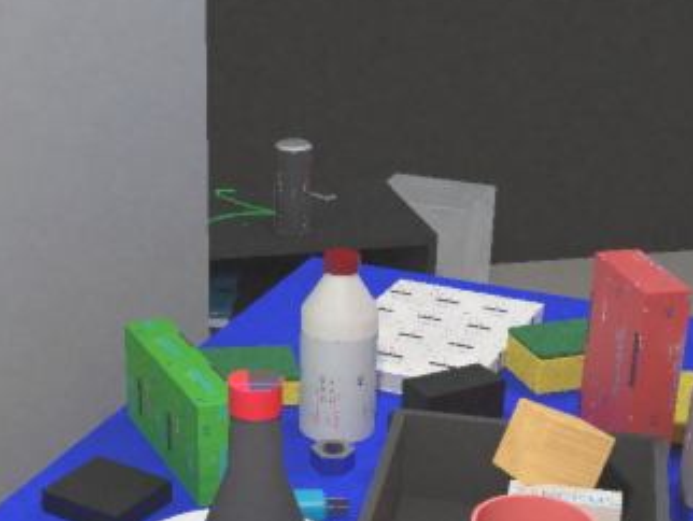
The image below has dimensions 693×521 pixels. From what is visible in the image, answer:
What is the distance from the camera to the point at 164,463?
3.763 feet

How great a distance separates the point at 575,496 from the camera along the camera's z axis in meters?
0.967

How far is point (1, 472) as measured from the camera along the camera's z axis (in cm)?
132.7

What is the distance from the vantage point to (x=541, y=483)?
3.220 ft

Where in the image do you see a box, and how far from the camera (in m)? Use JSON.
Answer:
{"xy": [633, 345], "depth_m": 1.100}

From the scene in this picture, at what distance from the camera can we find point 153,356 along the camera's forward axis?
3.729 feet

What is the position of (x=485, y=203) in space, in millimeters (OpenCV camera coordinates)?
(277, -112, 2896)

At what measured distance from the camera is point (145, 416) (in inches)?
46.47

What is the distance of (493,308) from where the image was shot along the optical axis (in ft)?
4.721

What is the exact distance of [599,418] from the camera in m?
1.168
